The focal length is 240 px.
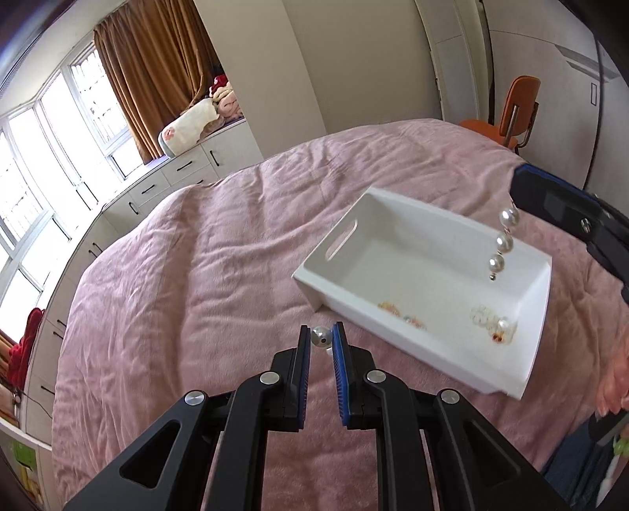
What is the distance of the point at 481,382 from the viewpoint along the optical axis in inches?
7.64

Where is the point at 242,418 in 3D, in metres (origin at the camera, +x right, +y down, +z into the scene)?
(-0.021, 0.042, 0.057)

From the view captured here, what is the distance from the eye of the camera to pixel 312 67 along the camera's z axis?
2.952 ft

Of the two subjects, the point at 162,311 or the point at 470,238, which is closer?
the point at 470,238

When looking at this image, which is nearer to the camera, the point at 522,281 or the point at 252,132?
the point at 522,281

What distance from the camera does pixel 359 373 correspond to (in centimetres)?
8.3

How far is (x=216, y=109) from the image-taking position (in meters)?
1.199

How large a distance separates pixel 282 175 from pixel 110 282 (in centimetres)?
68.0

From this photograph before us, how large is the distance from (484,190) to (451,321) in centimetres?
31.8

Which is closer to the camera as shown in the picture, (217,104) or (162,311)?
(162,311)

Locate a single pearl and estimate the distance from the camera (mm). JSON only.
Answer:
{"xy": [320, 336], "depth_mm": 116}

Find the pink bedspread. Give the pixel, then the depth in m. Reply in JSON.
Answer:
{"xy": [216, 274], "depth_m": 0.432}

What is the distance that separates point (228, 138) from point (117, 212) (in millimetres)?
1108

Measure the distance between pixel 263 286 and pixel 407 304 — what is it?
0.775 ft

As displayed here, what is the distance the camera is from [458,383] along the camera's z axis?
9.53 inches

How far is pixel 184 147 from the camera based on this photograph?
125.8cm

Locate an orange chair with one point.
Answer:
[515, 106]

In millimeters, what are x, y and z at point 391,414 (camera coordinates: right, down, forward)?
(22, 42, 59)

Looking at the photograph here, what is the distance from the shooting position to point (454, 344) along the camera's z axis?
0.275 meters

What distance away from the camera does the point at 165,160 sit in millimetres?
1324

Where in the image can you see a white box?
(338, 283)
